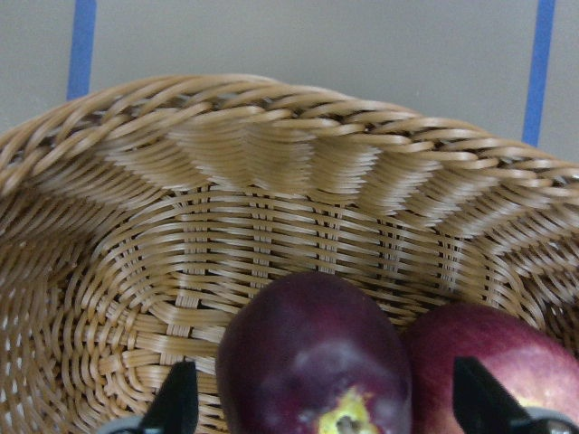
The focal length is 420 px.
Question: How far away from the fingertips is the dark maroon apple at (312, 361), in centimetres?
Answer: 1.9 centimetres

